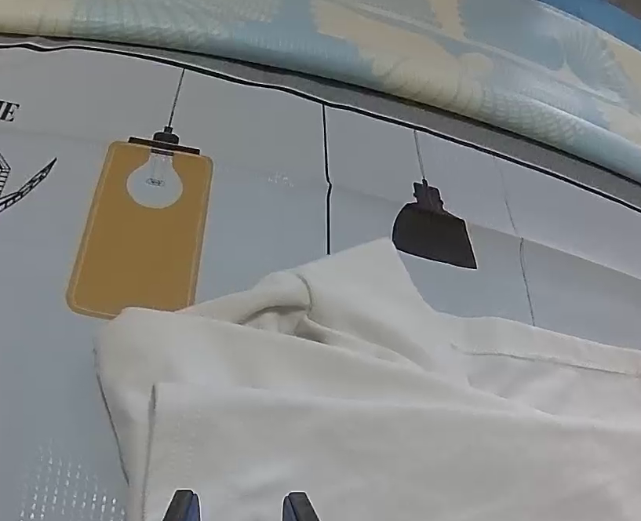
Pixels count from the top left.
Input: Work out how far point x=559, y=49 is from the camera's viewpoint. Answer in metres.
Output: ~0.585 metres
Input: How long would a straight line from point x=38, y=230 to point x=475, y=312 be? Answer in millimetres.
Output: ~245 millimetres
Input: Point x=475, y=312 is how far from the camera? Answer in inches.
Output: ~13.1 inches
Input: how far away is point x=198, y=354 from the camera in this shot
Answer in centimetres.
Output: ~22.2 centimetres
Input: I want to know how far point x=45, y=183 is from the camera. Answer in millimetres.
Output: ~287 millimetres
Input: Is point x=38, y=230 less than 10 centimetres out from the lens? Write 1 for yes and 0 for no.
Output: 0
